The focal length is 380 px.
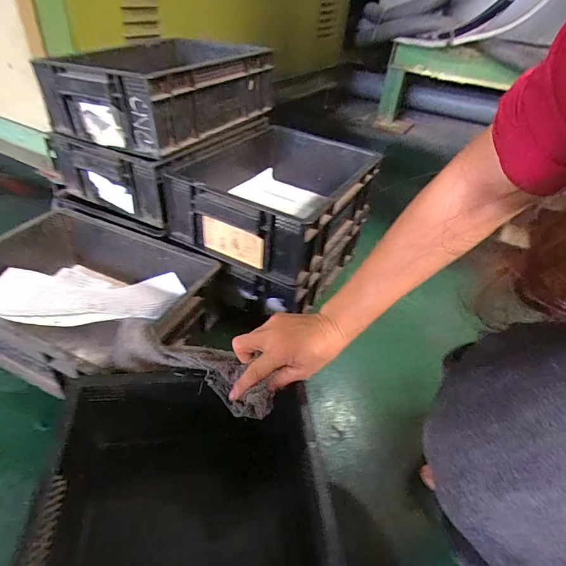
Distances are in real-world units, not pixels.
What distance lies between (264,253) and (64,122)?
410mm

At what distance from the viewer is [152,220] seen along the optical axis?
64.5 cm

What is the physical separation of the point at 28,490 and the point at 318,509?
327 mm

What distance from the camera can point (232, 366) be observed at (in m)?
0.419

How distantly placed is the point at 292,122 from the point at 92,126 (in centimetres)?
114.5

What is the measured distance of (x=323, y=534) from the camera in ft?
1.410

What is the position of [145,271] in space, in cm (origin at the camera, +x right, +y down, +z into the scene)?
(-23.5, -2.0, 65.1)

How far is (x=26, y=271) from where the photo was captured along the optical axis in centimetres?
62.5

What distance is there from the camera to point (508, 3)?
3.471 feet

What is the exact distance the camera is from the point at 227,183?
75.4 centimetres

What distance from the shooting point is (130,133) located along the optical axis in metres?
0.575

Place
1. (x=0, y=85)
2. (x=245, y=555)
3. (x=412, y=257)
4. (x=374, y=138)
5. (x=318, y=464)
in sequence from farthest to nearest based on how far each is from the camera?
(x=374, y=138) → (x=0, y=85) → (x=318, y=464) → (x=245, y=555) → (x=412, y=257)

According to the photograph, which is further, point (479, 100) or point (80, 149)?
point (479, 100)

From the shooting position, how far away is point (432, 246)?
0.362 meters

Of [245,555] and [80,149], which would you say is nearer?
[245,555]

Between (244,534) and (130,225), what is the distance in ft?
1.618

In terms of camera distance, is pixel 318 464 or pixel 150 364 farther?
pixel 318 464

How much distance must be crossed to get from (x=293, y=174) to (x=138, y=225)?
1.099ft

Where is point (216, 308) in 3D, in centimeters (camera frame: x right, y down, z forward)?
(-11.2, 4.2, 64.1)

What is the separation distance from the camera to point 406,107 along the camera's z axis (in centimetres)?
168.4

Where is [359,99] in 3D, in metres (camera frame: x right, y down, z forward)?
(0.404, -0.966, 2.008)

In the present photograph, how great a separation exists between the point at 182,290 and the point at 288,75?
0.976 m

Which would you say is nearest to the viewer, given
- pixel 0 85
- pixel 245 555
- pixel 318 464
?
pixel 245 555
